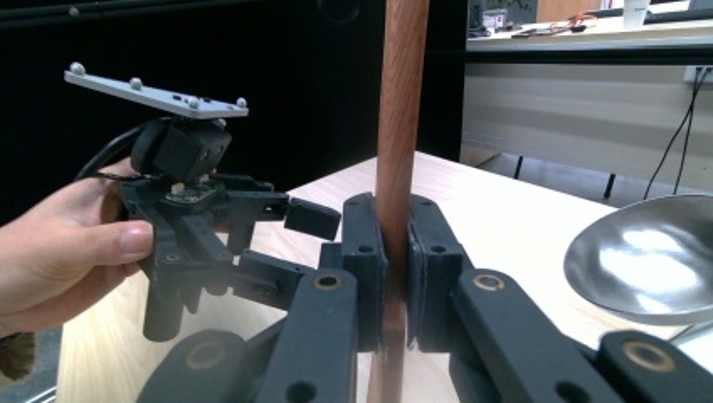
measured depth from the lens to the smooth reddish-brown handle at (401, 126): 8.4 centimetres
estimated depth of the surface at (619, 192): 165.3 centimetres
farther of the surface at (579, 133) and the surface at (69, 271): the surface at (579, 133)
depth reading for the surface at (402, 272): 9.1 centimetres
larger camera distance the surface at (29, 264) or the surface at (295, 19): the surface at (295, 19)
